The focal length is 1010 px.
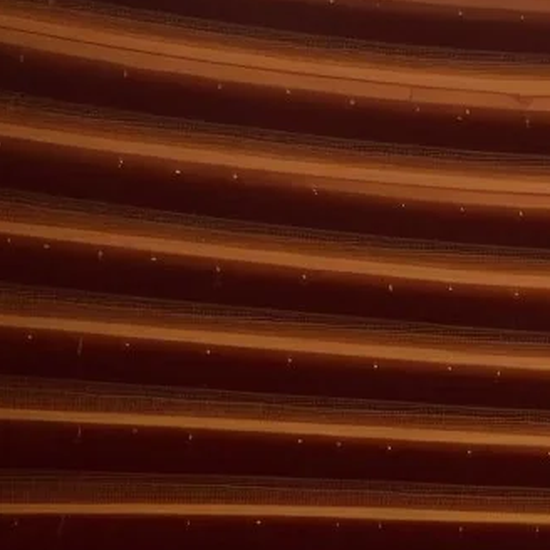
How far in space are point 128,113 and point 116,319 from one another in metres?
2.47

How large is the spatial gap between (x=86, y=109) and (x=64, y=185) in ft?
4.86

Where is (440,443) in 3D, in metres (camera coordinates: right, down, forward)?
(2.29, 2.33, 13.82)

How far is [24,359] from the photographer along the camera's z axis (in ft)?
43.3

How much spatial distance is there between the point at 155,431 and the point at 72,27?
5.21m

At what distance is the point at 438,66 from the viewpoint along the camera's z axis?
469 inches

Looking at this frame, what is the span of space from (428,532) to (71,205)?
6.46m

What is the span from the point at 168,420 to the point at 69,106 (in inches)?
153

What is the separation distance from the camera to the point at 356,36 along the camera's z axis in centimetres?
1322

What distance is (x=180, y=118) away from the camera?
43.0 feet

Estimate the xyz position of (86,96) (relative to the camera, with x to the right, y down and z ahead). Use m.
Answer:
(-2.38, -2.29, 13.15)

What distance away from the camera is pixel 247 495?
41.2 ft

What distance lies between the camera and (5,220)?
11.8 meters

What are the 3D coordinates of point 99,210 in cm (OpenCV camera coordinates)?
(-204, -77, 1219)

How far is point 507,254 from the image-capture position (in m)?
12.9

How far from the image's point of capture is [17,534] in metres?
13.1

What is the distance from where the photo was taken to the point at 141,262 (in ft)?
44.1

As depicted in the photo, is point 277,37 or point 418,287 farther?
point 418,287

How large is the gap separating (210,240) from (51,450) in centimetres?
340
